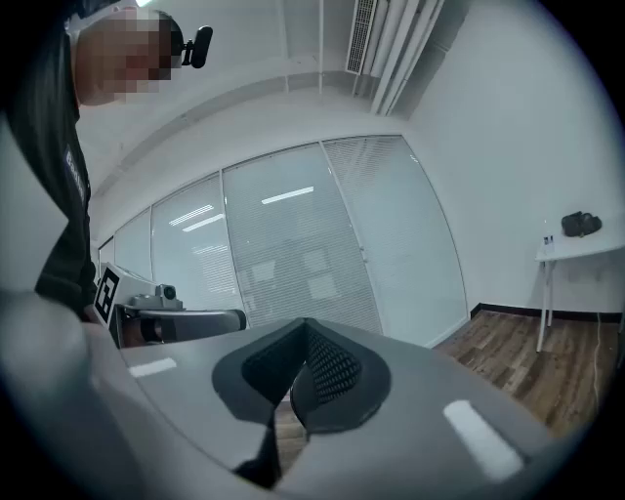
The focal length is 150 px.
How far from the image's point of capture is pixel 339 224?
1.285m

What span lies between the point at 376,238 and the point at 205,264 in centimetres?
162.6

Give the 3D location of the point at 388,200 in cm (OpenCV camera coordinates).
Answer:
(76.8, -45.4, 131.8)

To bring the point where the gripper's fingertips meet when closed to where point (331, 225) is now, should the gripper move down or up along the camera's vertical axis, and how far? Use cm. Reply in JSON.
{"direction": "up", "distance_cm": 24.4}

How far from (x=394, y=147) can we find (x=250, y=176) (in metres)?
1.694

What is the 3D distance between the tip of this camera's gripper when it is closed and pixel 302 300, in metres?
1.164

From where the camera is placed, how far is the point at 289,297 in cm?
120.2

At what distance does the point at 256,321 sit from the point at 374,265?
1149 millimetres

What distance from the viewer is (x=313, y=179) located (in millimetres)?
1357

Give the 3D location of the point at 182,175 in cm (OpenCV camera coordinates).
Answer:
(-160.8, -89.7, 139.1)

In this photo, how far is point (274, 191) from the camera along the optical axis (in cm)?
134.3

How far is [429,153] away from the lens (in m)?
1.406

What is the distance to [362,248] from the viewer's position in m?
1.241

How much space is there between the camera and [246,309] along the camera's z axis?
3.888 ft

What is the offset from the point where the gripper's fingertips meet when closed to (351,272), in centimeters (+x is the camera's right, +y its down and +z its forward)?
(35.6, 17.3, 111.8)

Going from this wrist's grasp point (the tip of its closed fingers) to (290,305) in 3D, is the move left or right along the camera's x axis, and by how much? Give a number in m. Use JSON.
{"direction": "left", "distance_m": 0.161}

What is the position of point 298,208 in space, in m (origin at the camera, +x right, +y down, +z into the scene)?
(-0.109, -0.349, 1.314)

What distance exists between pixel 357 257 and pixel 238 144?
182.8 cm

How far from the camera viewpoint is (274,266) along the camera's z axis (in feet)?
4.070

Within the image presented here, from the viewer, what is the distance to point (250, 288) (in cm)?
121.2

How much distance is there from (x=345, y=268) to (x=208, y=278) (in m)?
1.274

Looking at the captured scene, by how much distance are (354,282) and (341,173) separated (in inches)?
41.63
